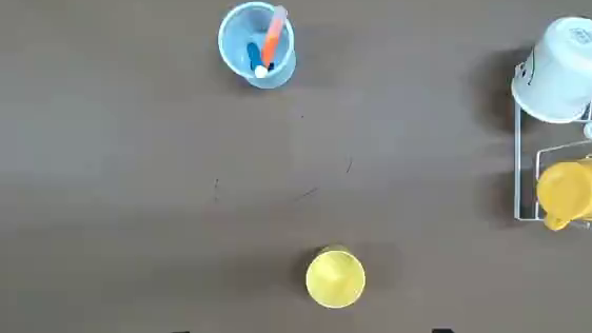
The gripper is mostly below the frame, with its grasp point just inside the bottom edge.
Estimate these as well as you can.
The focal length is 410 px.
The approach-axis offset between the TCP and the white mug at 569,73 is 11.9 inches.
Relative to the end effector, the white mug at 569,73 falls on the right.
